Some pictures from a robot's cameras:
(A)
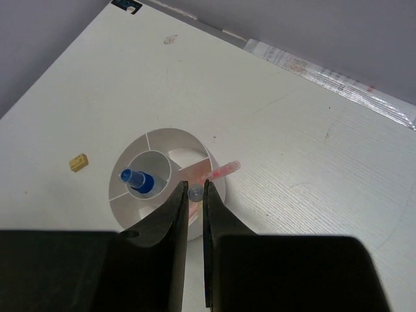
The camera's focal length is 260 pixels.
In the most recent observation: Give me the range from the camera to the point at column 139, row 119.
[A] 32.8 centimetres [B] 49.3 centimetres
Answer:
B
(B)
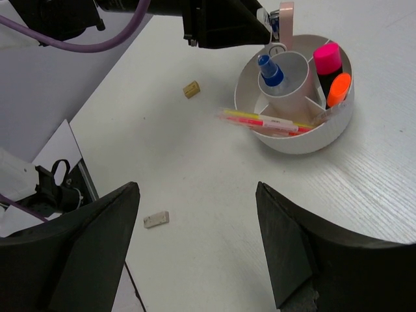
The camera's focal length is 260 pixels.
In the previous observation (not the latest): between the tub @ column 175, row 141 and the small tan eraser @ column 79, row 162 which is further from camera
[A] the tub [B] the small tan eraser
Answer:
B
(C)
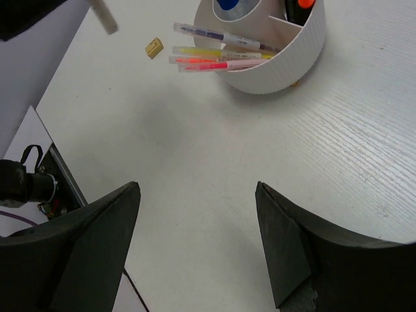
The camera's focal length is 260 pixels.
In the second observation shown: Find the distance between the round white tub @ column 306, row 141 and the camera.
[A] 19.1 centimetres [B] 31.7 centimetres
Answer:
B
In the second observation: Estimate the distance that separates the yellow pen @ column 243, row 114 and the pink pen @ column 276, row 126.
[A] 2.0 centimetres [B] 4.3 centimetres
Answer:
B
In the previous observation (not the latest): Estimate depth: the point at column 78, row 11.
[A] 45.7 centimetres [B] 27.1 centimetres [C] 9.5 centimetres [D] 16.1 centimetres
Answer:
B
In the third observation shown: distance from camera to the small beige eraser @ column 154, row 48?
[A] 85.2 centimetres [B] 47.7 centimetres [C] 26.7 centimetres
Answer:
B
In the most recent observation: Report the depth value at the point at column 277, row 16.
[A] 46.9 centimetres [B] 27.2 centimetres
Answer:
B
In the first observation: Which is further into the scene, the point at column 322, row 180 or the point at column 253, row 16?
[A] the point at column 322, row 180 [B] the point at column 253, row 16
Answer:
B
